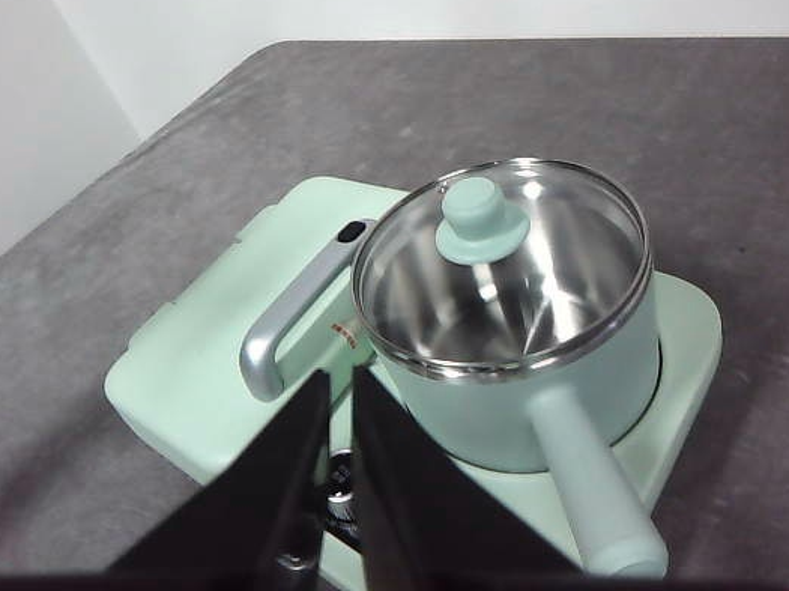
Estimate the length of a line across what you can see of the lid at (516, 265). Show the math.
Actual span ≈ 15.2 cm
Edge pixels: (356, 306), (646, 233)
Apparent span = √((646 − 356)² + (306 − 233)²) = 299 px
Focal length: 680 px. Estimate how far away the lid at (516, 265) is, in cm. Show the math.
Distance from the camera = focal length × actual span / apparent span = 680 × 15.2 / 299 = 34.6 cm
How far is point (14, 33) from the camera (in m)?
1.416
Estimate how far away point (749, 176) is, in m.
0.543
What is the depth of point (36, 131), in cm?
149.7
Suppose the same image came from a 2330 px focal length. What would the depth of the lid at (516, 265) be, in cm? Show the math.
Distance from the camera = focal length × actual span / apparent span = 2330 × 15.2 / 299 = 118.4 cm
